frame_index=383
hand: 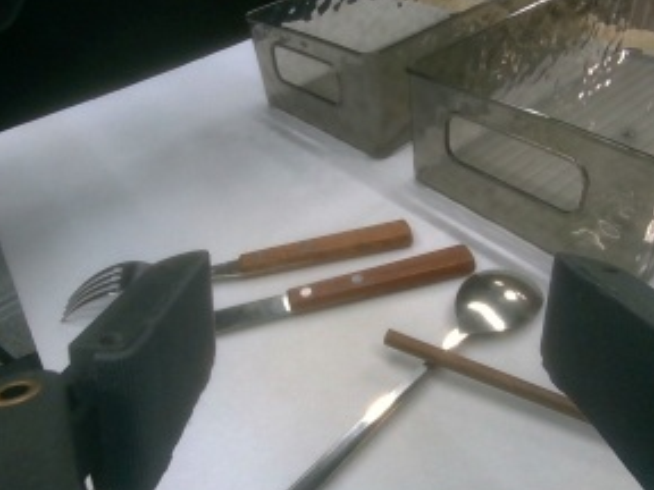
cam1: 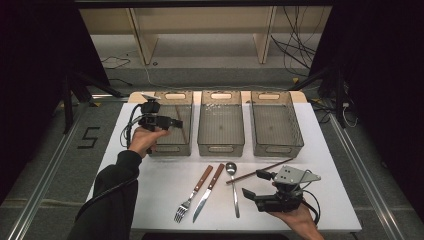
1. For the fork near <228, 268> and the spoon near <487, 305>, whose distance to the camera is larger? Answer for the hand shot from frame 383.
fork
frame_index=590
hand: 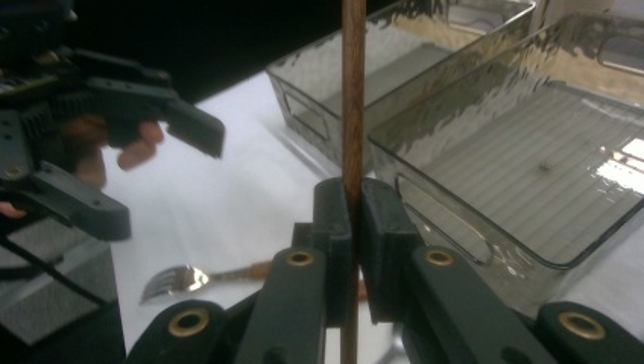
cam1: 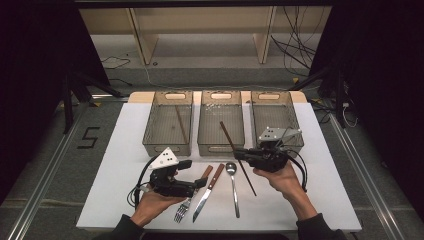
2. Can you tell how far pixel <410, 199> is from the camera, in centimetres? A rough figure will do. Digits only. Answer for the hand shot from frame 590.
26
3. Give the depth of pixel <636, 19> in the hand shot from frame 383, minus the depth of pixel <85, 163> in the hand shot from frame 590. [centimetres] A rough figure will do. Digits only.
19
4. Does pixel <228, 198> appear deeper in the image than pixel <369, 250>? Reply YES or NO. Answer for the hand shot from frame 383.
YES
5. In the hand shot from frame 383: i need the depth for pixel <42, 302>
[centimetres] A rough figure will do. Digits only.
29
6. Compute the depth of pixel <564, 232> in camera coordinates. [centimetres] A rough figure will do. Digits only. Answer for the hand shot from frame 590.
25
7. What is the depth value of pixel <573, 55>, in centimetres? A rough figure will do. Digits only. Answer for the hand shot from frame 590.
34
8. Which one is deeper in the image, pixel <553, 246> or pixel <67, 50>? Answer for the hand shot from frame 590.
pixel <553, 246>
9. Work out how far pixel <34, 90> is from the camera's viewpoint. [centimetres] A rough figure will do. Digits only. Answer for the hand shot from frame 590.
17
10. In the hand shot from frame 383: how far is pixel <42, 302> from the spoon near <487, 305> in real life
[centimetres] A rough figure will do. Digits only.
25
